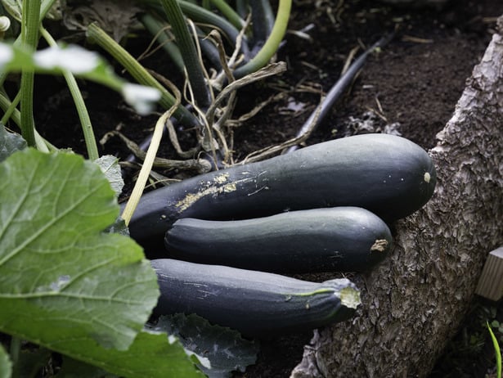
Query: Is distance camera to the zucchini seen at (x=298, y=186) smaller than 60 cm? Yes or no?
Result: no
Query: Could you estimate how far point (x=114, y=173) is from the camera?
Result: 98.0 cm
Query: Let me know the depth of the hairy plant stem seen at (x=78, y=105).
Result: 106.7 cm
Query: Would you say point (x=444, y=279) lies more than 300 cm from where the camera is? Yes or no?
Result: no
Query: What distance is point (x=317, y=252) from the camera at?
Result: 95.5 cm
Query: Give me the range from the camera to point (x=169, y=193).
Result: 106.7 cm
